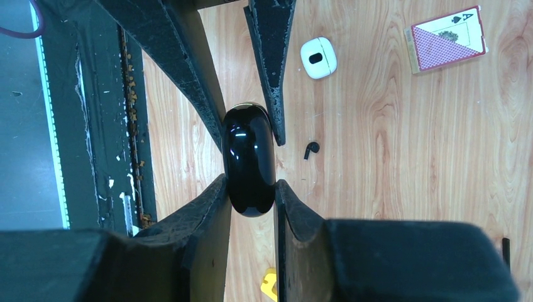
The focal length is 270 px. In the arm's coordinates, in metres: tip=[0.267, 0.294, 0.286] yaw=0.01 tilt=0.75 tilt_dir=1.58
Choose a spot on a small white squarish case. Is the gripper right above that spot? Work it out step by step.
Small white squarish case: at (317, 53)
Where the gripper would land: (253, 182)
Gap right in the image ≈ 0.078 m
Gap up in the image ≈ 0.121 m
Image right, in the arm's axes = (cos(yaw), sin(yaw)) = (cos(0.01), sin(0.01)) = (1.000, 0.010)
Image up, in the arm's axes = (-sin(yaw), cos(yaw)) = (-0.010, 1.000)
Move = gap right * image right + gap up * image up = 0.078 * (1.000, 0.010) + 0.121 * (-0.010, 1.000) = (0.077, 0.122) m
Target = tip + move = (0.267, 0.294) + (0.077, 0.122) = (0.344, 0.416) m
Distance to move = sqrt(0.077^2 + 0.122^2) = 0.144 m
Lined up (within 0.02 m)? 0.144 >= 0.02, so no
